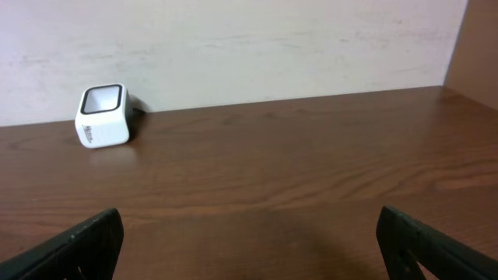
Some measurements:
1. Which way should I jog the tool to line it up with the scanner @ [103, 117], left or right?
Left
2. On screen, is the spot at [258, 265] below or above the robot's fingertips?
Below
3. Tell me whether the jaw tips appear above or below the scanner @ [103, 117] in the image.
Below
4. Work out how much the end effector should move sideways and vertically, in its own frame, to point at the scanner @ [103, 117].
25.8 cm left; 7.9 cm down
